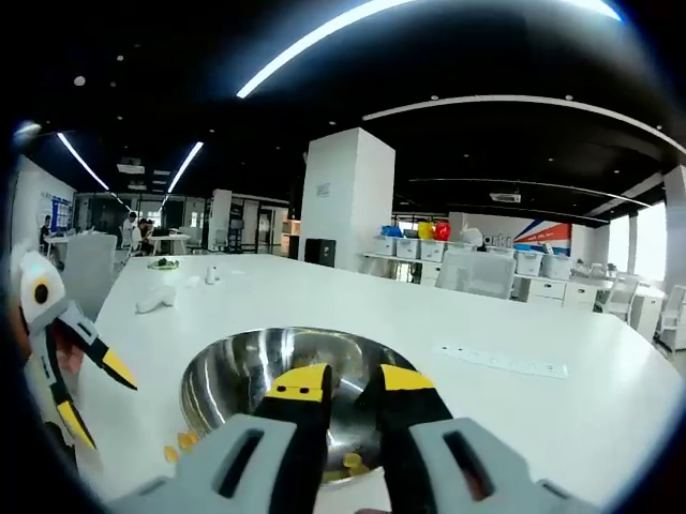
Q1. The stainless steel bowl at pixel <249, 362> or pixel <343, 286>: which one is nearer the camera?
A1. The stainless steel bowl at pixel <249, 362>.

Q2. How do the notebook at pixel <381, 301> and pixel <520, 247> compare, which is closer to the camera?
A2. No notebook visible.

